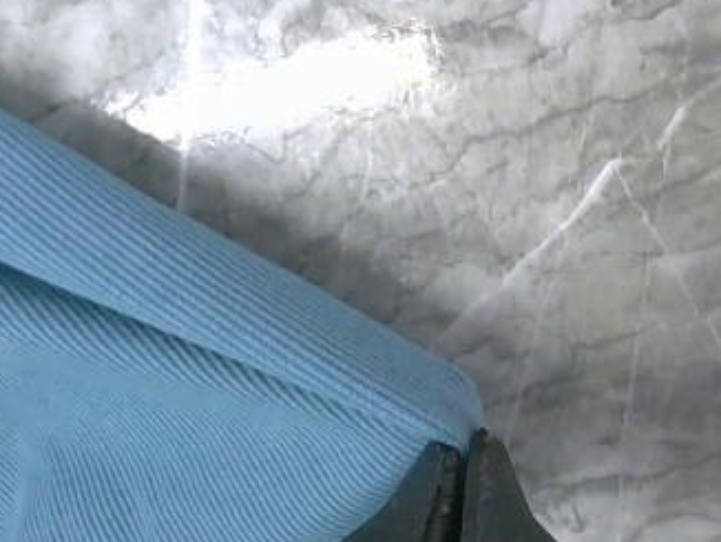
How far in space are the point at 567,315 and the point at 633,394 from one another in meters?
0.02

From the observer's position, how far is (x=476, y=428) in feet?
0.53

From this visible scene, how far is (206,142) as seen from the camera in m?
0.18

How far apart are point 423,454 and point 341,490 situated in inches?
2.11

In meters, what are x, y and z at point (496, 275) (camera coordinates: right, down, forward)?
(0.026, 0.001, 0.168)

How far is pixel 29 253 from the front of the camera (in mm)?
172

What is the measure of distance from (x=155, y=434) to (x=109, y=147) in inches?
2.39

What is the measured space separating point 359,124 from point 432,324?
0.134 feet

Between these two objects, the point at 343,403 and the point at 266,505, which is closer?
the point at 343,403

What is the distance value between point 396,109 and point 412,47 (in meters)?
0.01

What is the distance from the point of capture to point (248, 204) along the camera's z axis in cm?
18.1

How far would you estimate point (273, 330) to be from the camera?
165 mm

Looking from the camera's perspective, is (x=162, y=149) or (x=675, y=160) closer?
(x=675, y=160)

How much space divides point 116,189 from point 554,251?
0.08 m

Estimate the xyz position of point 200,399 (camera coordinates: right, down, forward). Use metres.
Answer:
(-0.032, 0.027, 0.184)

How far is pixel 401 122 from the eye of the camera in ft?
0.55

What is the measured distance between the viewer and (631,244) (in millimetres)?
159

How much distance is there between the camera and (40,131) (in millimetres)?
184

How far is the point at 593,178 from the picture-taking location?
0.522 ft

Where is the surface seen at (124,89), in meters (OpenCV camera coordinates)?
(-0.045, -0.035, 0.184)
